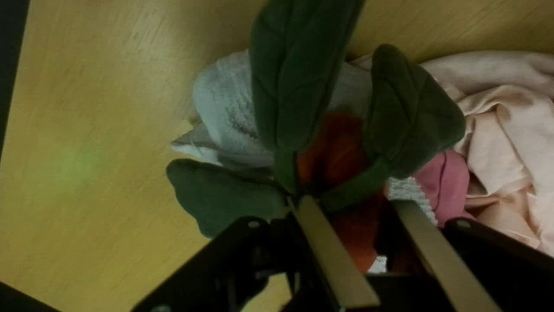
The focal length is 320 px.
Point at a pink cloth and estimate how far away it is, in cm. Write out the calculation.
Location: (441, 178)
Edges: (428, 200), (469, 179)
Size in the image = √((469 − 428)² + (200 − 179)²) = 46 px
Actual size ≈ 3.2 cm
Depth = focal length × actual size / size in the image = 320 × 3.2 / 46 = 22.3 cm
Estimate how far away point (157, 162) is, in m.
0.327
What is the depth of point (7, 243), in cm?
47.5
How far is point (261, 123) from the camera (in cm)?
14.0
